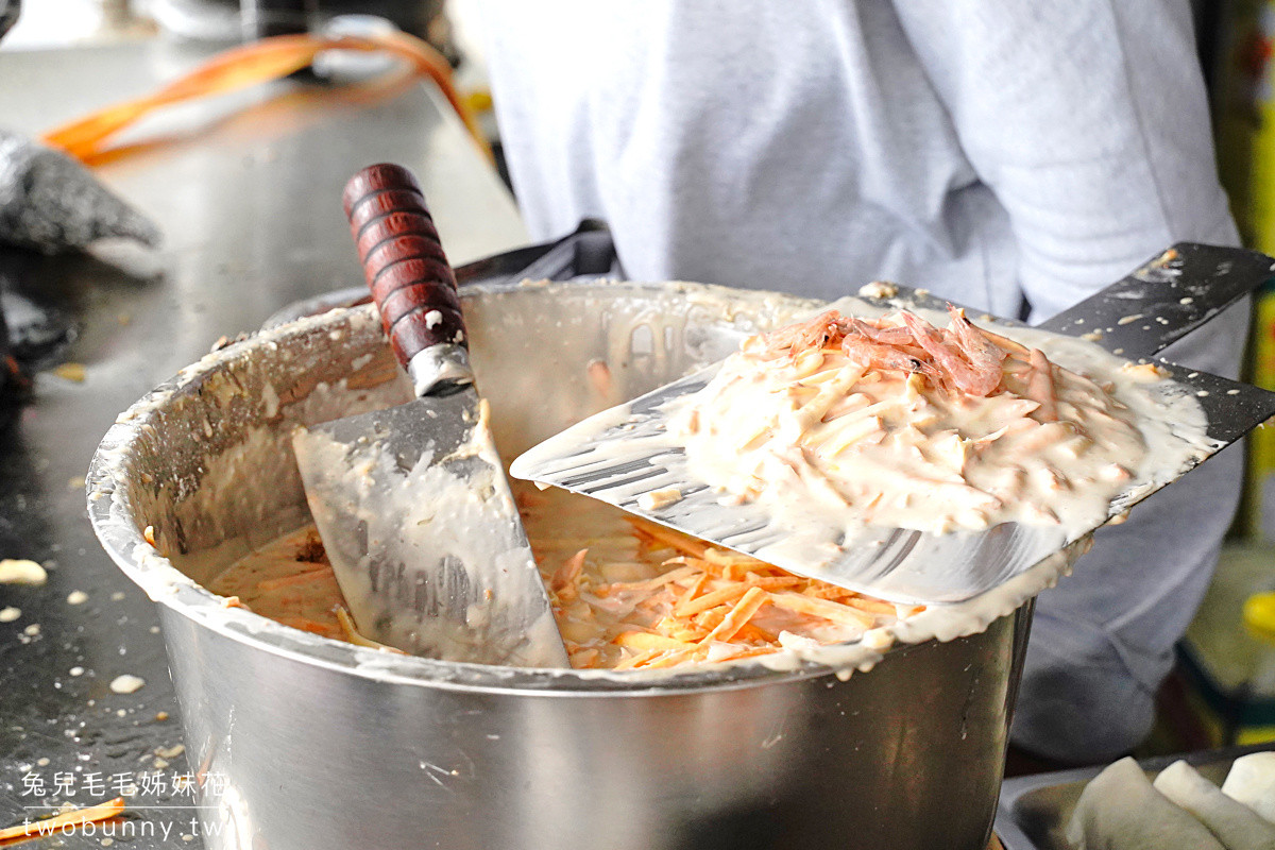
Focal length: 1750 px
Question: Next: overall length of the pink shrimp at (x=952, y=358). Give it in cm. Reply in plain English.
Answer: close to 5.1 cm

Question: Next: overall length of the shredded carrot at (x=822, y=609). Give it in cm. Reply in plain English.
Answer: close to 4.7 cm

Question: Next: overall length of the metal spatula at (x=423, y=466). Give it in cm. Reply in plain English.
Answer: close to 23.3 cm

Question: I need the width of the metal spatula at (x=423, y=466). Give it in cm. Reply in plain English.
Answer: Roughly 9.1 cm.

